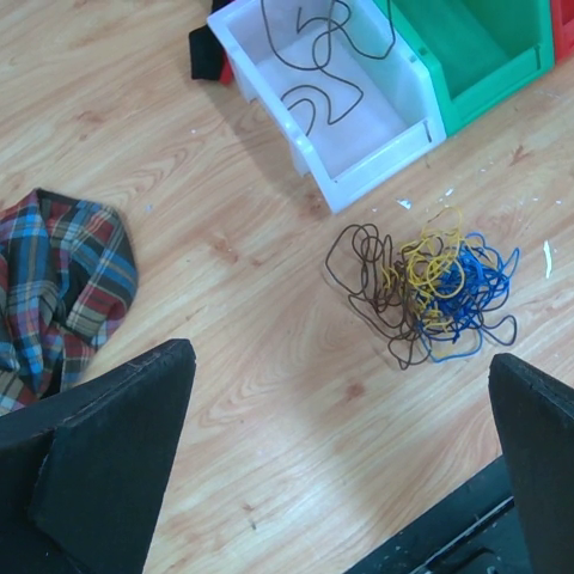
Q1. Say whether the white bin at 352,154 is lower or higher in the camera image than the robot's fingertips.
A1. higher

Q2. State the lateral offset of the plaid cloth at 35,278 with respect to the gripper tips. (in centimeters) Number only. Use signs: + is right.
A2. -24.4

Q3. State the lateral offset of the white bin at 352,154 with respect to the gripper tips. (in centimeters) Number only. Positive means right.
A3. +0.4

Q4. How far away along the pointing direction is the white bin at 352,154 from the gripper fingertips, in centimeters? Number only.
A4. 32.1

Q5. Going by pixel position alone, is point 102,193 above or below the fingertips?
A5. above

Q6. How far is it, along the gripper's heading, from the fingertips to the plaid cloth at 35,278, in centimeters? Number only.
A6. 18.1

